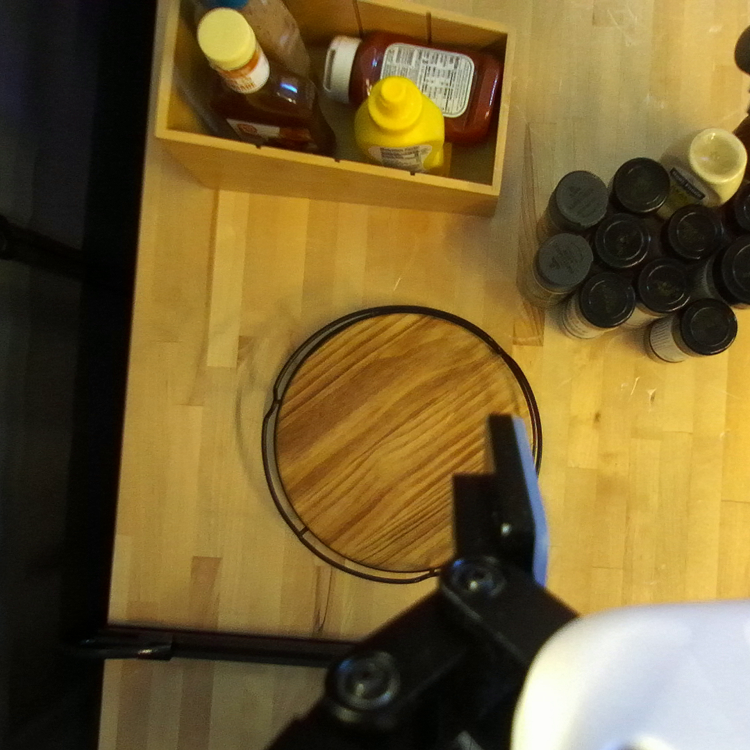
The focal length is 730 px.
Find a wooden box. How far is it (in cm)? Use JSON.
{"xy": [233, 165], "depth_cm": 60.6}
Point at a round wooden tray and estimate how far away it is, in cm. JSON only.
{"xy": [396, 381], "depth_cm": 64.8}
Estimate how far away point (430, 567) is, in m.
0.64
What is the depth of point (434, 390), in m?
0.65
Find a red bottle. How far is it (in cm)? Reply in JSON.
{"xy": [455, 76], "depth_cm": 61.6}
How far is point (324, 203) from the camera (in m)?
0.68
